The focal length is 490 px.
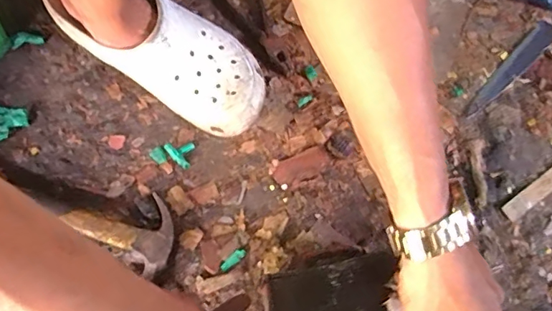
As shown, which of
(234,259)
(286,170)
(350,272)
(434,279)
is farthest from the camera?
(286,170)

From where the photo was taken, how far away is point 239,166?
1.785ft

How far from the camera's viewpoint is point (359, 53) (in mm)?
304

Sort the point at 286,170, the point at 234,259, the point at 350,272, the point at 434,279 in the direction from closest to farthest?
the point at 434,279 → the point at 350,272 → the point at 234,259 → the point at 286,170

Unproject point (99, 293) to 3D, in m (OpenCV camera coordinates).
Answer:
(-0.099, 0.077, 0.273)

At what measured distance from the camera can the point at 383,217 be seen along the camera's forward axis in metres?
0.522

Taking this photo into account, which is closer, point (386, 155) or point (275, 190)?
point (386, 155)

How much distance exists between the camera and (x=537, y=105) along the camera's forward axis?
1.873 ft

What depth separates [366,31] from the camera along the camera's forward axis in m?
0.295

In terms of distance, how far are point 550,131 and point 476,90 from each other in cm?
9.7

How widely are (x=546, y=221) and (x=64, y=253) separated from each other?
1.578 ft

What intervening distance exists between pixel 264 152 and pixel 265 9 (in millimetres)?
199

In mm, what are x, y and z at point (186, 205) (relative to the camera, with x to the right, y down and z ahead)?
(-96, 54, 526)

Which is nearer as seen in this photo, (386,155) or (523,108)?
(386,155)

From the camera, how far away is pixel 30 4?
0.649m

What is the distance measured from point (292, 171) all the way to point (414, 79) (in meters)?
0.266

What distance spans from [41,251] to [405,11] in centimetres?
24.6

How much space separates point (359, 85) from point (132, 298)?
0.190m

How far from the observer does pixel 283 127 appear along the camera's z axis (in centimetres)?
56.1

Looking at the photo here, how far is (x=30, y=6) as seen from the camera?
0.649m

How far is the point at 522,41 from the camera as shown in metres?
0.622

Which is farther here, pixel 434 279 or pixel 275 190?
pixel 275 190

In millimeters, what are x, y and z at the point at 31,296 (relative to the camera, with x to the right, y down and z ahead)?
(-127, 74, 255)
